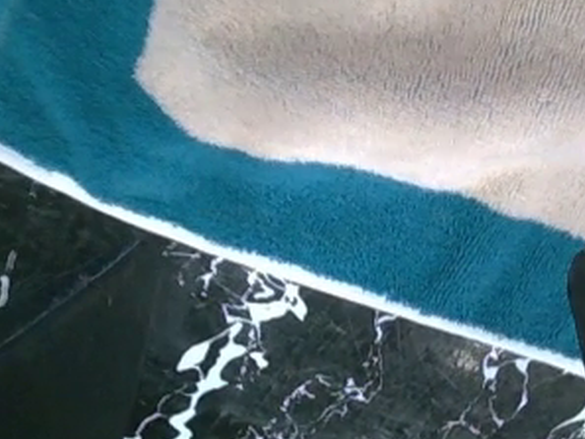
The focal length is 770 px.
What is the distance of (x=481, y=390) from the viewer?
11.39 inches

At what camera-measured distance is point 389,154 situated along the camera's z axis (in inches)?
9.47

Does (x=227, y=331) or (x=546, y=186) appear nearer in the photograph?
(x=546, y=186)

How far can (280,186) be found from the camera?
0.806 feet

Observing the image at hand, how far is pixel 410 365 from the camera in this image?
28.3cm

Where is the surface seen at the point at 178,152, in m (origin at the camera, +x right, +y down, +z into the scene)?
(-0.035, -0.021, 0.240)

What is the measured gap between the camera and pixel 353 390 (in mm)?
289

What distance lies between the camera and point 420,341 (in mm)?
278

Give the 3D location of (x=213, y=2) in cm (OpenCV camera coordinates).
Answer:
(-2.2, -6.2, 21.8)

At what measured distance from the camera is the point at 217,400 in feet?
0.95

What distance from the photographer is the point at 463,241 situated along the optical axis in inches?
9.98

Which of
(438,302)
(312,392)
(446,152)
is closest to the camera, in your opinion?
(446,152)

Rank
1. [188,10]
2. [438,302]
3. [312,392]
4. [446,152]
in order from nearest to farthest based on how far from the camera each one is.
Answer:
[188,10] < [446,152] < [438,302] < [312,392]

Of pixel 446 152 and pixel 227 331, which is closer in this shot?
pixel 446 152

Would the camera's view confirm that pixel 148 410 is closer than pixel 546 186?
No

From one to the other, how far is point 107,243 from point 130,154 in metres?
0.04

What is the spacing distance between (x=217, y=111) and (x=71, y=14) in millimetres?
49

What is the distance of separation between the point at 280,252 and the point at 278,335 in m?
0.04

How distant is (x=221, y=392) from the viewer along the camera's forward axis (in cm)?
29.0

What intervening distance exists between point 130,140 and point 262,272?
0.206 feet

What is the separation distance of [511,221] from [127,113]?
0.13 metres

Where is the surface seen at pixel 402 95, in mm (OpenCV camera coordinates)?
(34, -38, 231)
